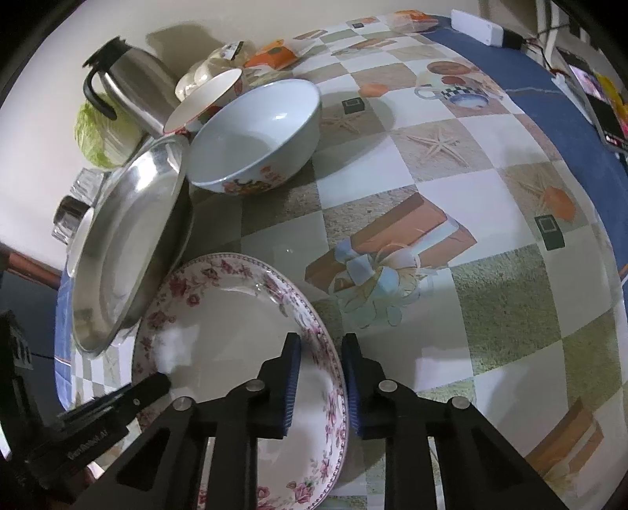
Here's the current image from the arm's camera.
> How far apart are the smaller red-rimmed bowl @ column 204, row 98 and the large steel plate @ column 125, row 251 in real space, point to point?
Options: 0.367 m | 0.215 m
0.215 m
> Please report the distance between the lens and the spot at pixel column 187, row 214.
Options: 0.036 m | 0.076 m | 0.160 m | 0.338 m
0.160 m
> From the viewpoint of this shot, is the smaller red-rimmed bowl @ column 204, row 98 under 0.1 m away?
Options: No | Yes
No
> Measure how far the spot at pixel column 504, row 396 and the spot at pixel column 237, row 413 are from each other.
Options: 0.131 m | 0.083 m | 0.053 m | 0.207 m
0.131 m
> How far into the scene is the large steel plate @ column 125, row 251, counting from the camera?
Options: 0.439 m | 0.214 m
0.214 m
